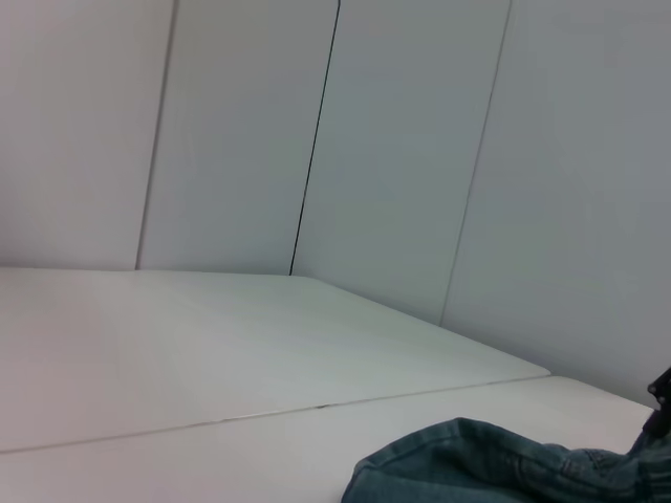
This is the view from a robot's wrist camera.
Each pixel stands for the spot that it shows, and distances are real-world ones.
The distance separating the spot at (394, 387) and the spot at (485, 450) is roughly 24.4 cm.
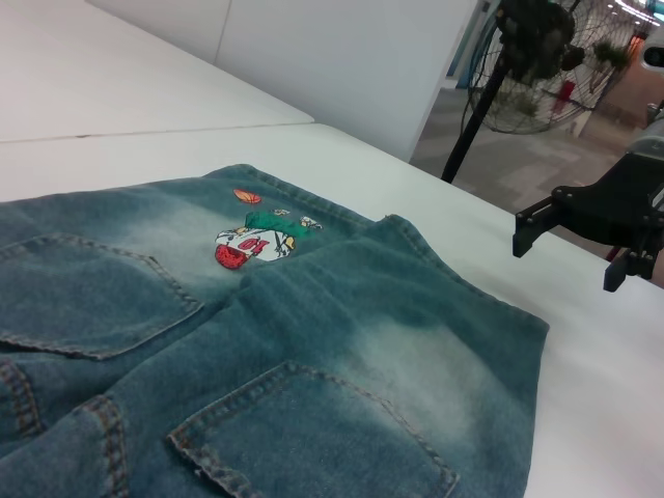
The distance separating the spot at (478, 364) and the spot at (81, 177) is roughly 34.5 cm.
